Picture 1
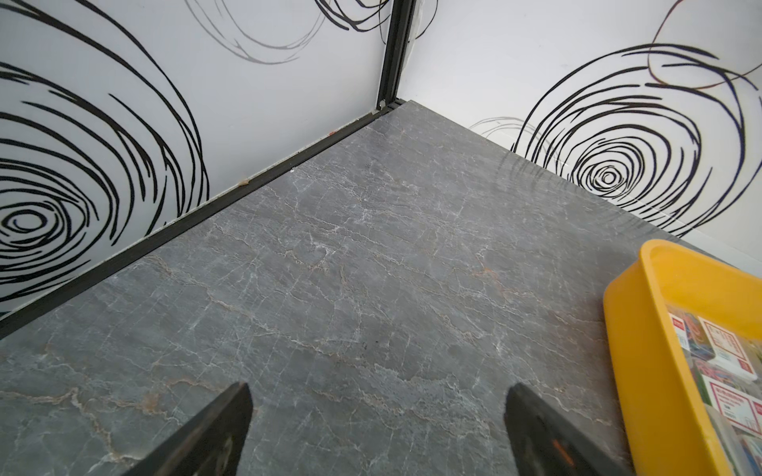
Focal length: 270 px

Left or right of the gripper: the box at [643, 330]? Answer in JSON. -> {"result": "right"}
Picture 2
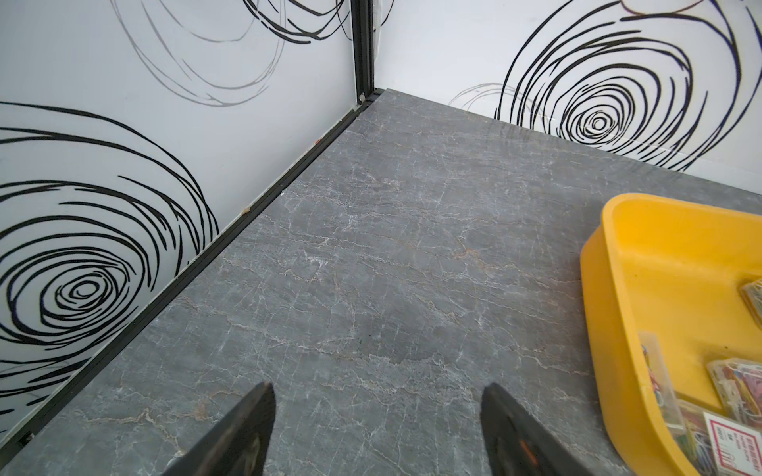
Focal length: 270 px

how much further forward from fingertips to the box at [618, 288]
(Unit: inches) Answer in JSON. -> {"result_in": 4.4}
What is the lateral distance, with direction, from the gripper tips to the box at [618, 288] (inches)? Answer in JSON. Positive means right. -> {"right_in": 7.6}
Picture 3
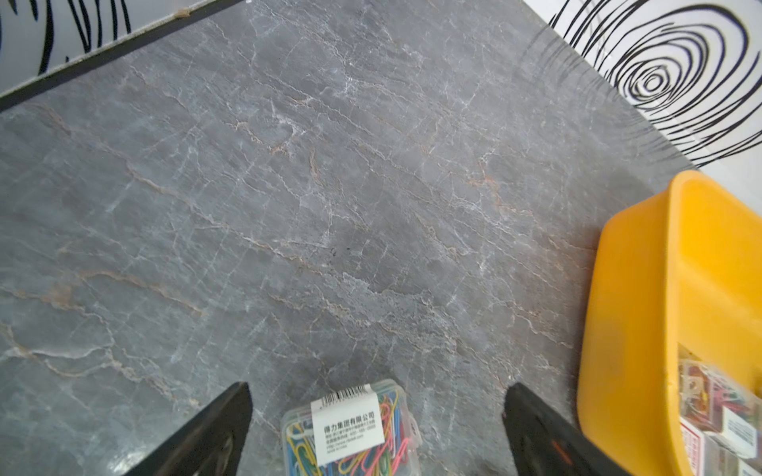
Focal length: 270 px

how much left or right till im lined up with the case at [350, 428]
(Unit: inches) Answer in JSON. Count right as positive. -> {"right_in": -0.6}
